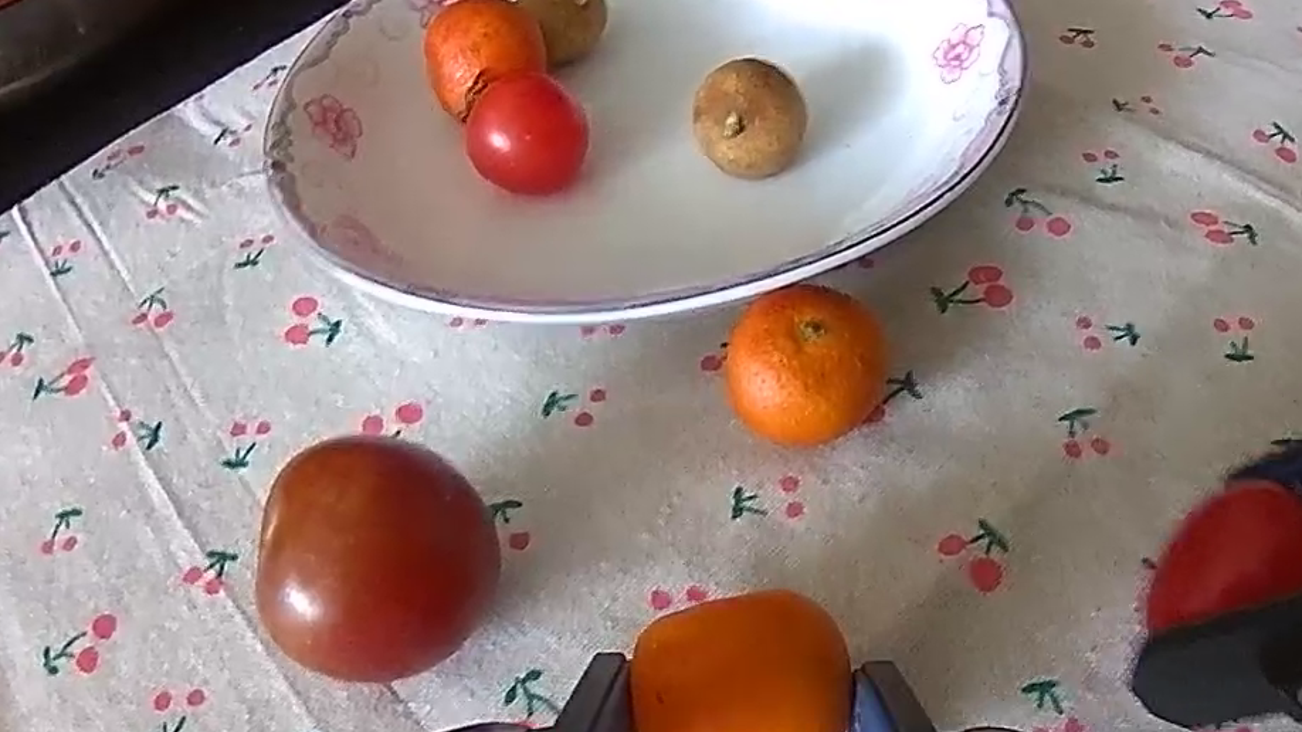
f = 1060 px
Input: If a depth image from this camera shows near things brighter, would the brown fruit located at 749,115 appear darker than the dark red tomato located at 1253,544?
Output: yes
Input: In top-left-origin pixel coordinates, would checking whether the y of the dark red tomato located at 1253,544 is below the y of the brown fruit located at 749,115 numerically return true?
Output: no
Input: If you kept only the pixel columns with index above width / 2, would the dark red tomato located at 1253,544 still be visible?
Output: yes
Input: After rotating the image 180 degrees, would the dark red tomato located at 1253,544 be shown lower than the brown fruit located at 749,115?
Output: no
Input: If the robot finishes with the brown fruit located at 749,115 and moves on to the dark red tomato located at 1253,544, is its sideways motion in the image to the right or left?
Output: right
